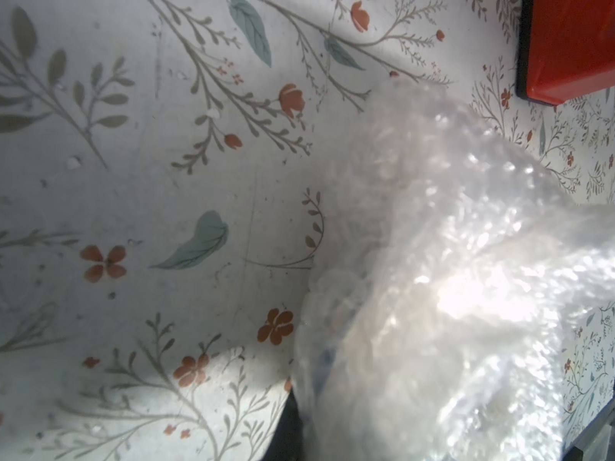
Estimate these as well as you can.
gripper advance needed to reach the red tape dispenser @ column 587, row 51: 13.2 cm.
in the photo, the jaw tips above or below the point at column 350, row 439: Above.
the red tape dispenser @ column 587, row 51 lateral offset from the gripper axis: Right 16.8 cm.
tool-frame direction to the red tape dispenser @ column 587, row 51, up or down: Up.
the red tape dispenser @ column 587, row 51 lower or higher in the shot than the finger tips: Higher.
